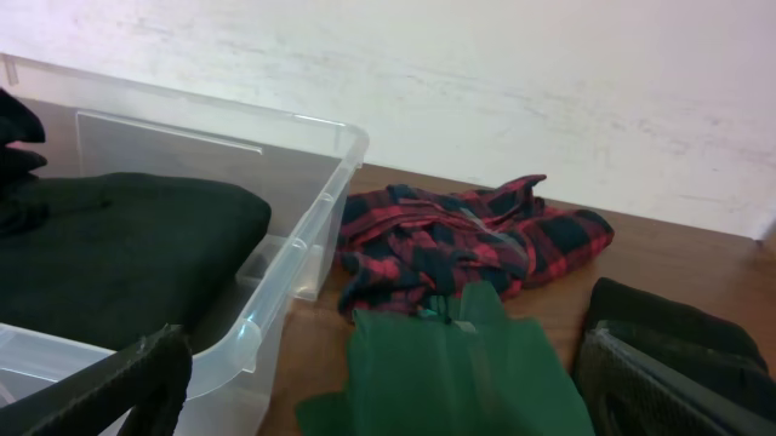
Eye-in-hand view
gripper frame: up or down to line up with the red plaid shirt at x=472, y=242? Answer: Down.
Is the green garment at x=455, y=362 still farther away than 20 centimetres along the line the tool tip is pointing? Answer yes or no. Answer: No.
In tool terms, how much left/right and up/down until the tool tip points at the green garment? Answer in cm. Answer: 4.2 centimetres to the right / 10.7 centimetres down.
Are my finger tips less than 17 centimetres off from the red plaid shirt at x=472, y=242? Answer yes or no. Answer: No.
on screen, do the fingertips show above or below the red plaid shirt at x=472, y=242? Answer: Below.
